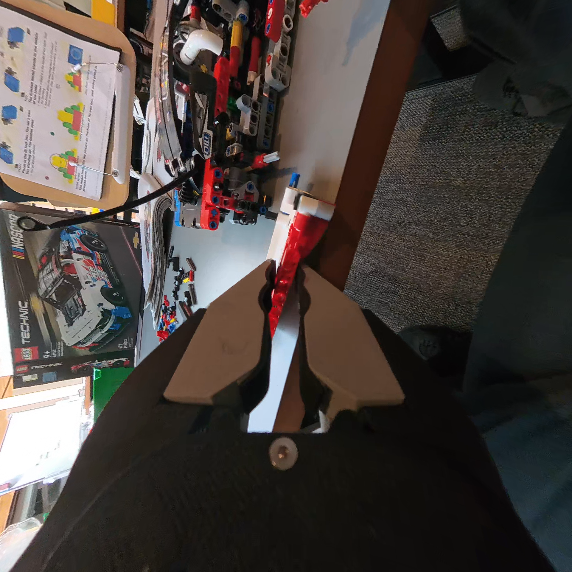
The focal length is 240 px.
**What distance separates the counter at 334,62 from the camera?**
The counter at 334,62 sits about 5.3 inches away.

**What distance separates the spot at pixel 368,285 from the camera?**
The spot at pixel 368,285 sits about 34.7 inches away.

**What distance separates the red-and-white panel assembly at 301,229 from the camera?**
The red-and-white panel assembly at 301,229 sits about 4.5 inches away.

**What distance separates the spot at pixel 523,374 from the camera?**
The spot at pixel 523,374 sits about 9.4 inches away.

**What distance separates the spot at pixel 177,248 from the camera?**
The spot at pixel 177,248 sits about 15.5 inches away.

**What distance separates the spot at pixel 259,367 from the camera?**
The spot at pixel 259,367 sits about 2.8 inches away.

